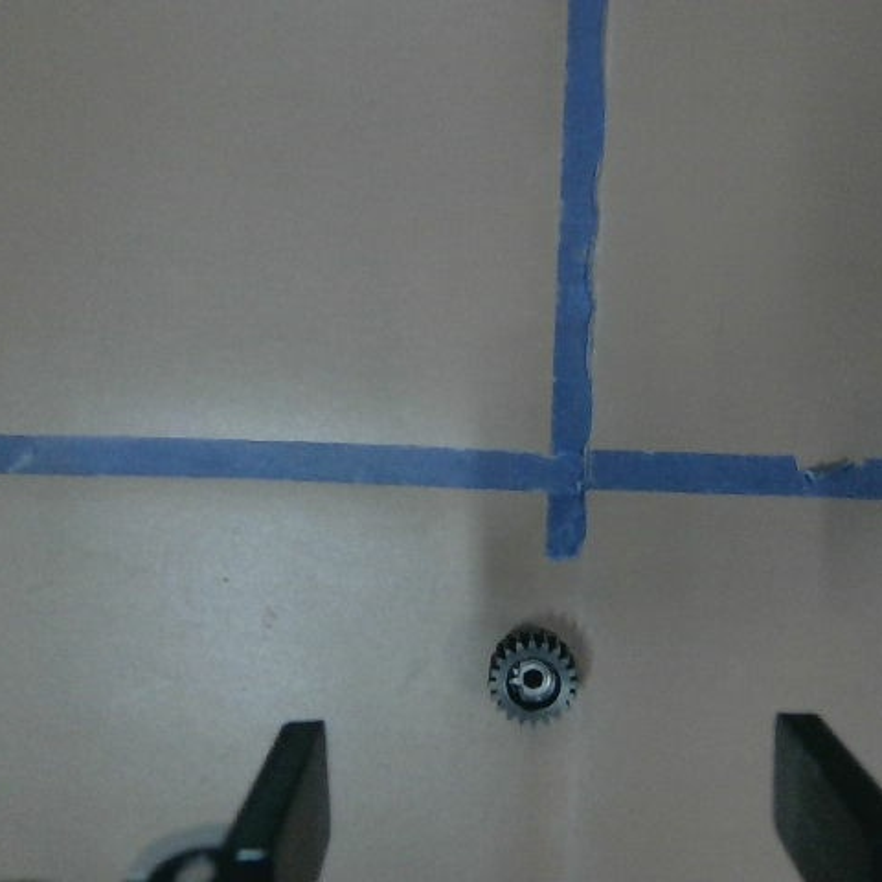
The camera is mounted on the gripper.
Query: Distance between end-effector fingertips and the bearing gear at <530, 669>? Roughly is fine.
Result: Looks like 5 centimetres.
